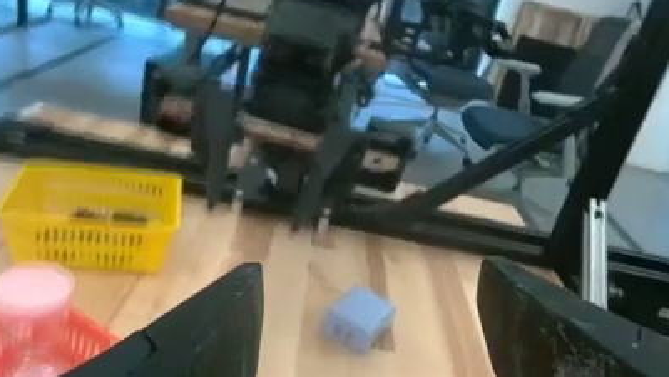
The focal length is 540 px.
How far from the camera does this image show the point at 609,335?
0.072 m

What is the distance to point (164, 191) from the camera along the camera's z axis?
57.2 cm

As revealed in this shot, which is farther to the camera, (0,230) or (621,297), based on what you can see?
(621,297)

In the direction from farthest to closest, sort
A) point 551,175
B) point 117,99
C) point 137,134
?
point 117,99 > point 551,175 > point 137,134

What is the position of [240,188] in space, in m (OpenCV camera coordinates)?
(-0.116, 0.000, 0.663)

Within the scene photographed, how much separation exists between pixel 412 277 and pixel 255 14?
1.542 metres

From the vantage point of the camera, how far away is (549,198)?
2733 mm

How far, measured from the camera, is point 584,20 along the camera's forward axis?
3.854 metres

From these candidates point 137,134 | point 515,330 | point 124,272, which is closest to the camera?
point 515,330

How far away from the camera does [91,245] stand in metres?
0.476

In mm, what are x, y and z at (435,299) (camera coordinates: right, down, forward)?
(108, 118, 580)

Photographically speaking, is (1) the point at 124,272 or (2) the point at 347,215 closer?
(1) the point at 124,272

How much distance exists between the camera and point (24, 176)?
1.688ft

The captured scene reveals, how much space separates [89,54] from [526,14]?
311.4 centimetres

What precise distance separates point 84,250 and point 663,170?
4544 millimetres

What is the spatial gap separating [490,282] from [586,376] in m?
0.031

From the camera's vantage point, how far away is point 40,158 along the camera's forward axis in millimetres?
653

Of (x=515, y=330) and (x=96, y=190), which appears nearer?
(x=515, y=330)

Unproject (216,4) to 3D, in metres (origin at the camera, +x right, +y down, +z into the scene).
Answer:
(-0.433, -0.674, 1.980)

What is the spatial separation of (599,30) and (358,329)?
2.626m

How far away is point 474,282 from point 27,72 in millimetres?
3379

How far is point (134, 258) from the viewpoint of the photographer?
493 mm

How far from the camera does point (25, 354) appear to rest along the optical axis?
0.322m
